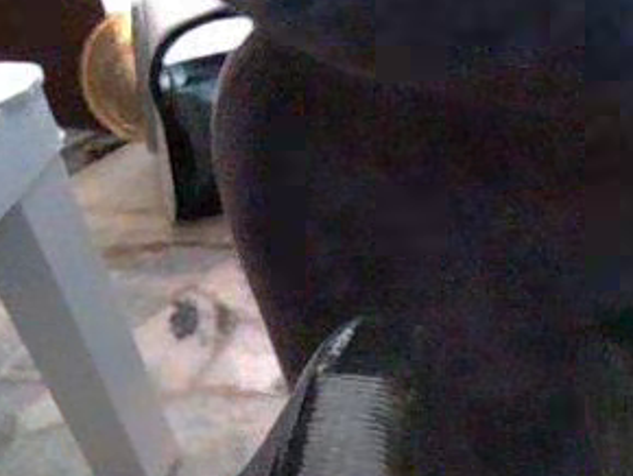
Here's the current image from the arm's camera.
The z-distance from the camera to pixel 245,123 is 26.4 centimetres.
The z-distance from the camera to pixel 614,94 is 18.2 centimetres.
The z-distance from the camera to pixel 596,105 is 18.9 centimetres.
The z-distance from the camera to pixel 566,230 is 24.1 centimetres.
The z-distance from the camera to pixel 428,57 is 19.8 centimetres.
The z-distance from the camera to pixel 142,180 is 111.9 centimetres.
